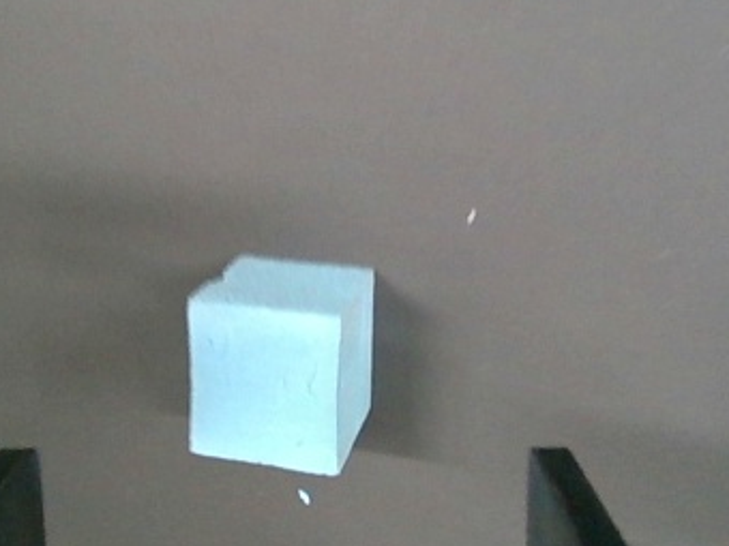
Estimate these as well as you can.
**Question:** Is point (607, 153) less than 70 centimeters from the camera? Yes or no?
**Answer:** yes

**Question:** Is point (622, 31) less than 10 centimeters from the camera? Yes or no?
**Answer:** no

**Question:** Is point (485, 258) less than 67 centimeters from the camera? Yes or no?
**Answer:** yes

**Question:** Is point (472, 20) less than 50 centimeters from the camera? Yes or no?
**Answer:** yes

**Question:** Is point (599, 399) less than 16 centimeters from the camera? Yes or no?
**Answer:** no

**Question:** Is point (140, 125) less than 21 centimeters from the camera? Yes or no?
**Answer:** no

